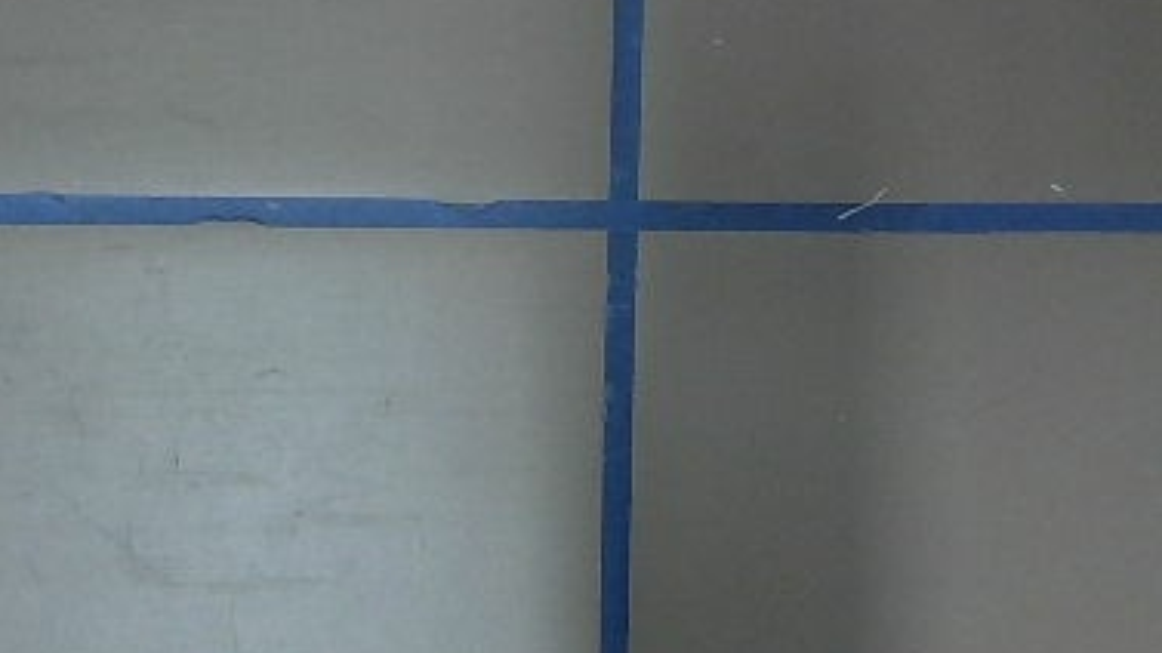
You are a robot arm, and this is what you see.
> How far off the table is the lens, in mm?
It's 483mm up.
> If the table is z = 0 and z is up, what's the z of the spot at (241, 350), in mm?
It's 0mm up.
